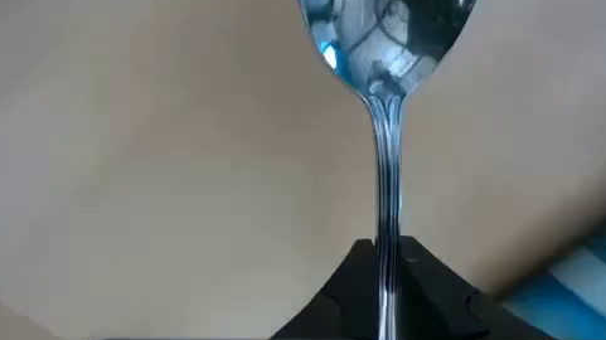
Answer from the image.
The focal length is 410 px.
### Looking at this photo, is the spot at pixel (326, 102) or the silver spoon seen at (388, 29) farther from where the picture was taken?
spot at pixel (326, 102)

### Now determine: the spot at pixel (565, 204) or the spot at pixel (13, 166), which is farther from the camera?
spot at pixel (565, 204)

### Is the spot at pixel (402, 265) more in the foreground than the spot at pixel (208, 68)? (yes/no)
yes

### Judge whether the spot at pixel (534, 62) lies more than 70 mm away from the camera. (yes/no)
yes

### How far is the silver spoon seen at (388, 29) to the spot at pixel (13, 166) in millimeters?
119

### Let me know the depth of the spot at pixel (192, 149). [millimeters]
137

